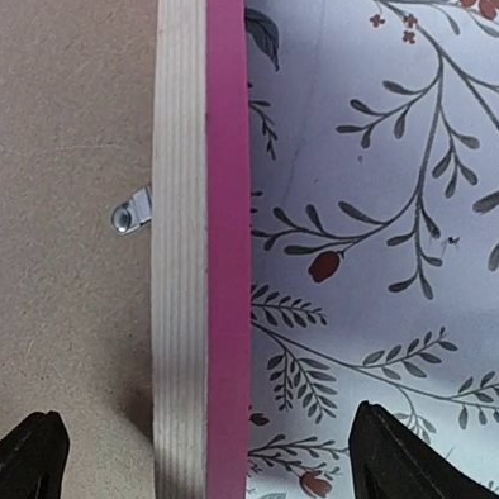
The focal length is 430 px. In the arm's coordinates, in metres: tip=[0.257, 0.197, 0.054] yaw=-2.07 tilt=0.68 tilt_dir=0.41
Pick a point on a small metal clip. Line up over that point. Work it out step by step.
Small metal clip: pixel (131, 215)
Spot straight below the gripper: (205, 435)
Error right in the image ≈ -0.029 m
Error up in the image ≈ 0.051 m
Image right, in the arm's axes = (cos(yaw), sin(yaw)) = (cos(-2.07), sin(-2.07)) = (-0.479, -0.878)
Image up, in the arm's axes = (-sin(yaw), cos(yaw)) = (0.878, -0.479)
Move = error right × image right + error up × image up = -0.029 × (-0.479, -0.878) + 0.051 × (0.878, -0.479) = (0.059, 0.001) m
New position = tip + move = (0.257, 0.197) + (0.059, 0.001) = (0.316, 0.198) m
Distance to move = √(0.059² + 0.001²) = 0.059 m
Lined up before moving (within 0.02 m)? 0.059 ≥ 0.02, so no
